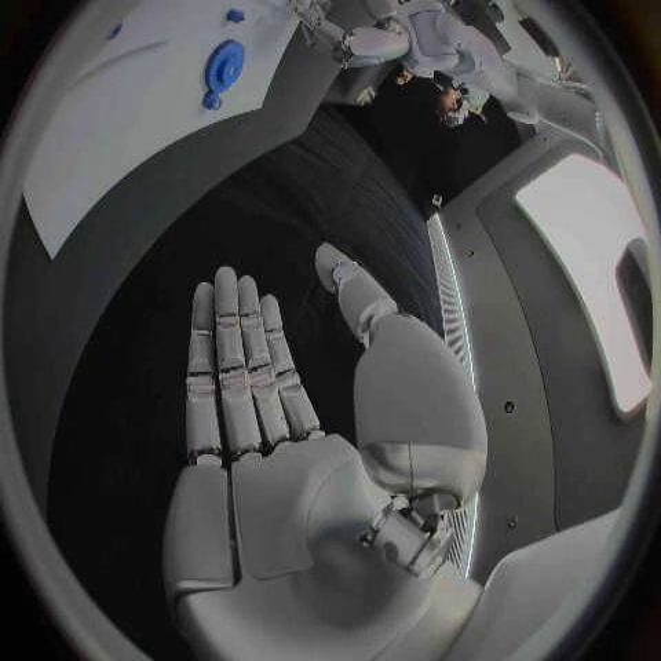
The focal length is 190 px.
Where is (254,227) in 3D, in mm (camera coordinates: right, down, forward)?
(-315, -364, 742)

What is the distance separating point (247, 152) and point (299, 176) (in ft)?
2.668

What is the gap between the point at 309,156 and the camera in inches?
45.36

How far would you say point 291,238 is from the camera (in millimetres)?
868

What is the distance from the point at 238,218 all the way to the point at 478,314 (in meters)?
2.810

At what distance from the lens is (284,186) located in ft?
3.011

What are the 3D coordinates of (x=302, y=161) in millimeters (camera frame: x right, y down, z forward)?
(-159, -938, 1085)

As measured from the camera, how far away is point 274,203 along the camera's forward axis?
33.40 inches

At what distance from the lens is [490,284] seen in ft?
6.270

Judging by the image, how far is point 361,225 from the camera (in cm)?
136.1

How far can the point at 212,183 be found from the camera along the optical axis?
0.298 metres

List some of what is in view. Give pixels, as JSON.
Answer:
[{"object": "grey wall", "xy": [517, 373]}, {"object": "bright pale rectangular panel", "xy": [594, 282]}]

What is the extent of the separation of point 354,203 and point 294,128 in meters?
1.010

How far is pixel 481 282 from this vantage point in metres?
2.061

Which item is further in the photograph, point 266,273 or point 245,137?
point 266,273

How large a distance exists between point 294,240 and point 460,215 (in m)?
3.401

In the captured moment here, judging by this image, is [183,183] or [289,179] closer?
[183,183]
